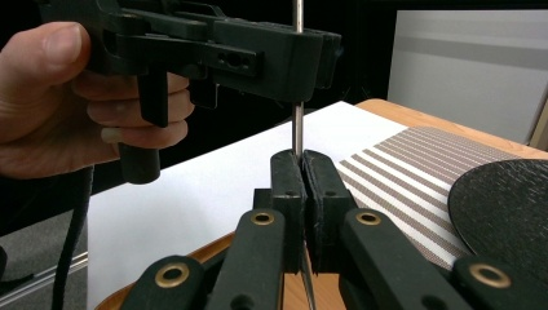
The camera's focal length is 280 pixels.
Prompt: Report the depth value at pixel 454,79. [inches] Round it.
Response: It's about 53 inches away.

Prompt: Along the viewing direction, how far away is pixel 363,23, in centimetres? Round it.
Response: Roughly 132 centimetres.

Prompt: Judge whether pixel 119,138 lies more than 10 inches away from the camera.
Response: no

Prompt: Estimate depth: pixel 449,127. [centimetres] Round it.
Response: Somewhere near 49 centimetres.

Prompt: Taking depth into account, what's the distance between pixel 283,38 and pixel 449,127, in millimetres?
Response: That's roughly 492 millimetres.

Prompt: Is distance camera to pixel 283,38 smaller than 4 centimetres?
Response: no

